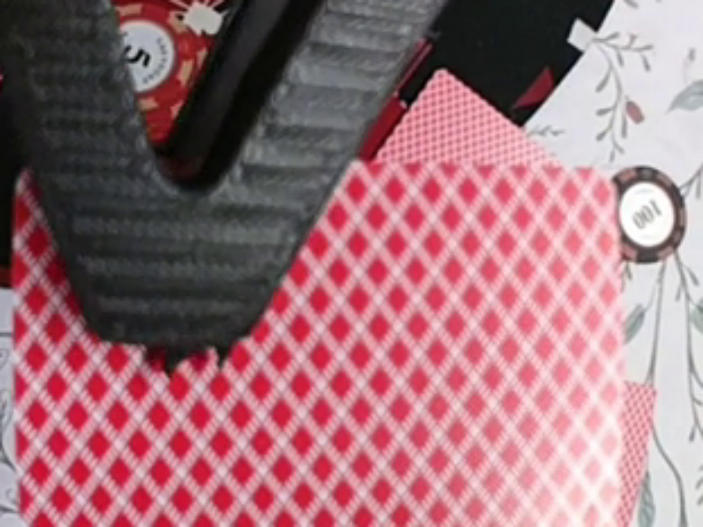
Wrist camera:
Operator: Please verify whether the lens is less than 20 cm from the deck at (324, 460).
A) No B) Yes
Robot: B
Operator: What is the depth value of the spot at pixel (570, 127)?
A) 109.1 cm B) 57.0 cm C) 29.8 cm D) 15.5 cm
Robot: C
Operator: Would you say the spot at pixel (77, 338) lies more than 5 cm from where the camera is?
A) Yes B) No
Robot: A
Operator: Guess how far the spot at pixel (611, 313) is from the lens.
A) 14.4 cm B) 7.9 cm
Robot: B
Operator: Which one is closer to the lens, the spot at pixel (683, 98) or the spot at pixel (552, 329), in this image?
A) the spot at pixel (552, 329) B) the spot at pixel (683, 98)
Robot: A
